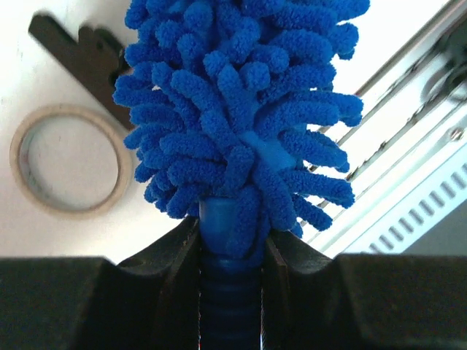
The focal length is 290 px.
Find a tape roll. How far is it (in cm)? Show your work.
Location: (30, 186)
Endpoints: (14, 133), (125, 189)
Size in the image = sqrt((125 - 14)^2 + (189 - 133)^2) = 124 px
True size: about 9.3 cm
Depth = focal length * true size / size in the image = 290 * 9.3 / 124 = 21.8 cm
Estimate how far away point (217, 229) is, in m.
0.103
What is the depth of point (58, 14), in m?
0.208
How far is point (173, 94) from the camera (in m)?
0.104
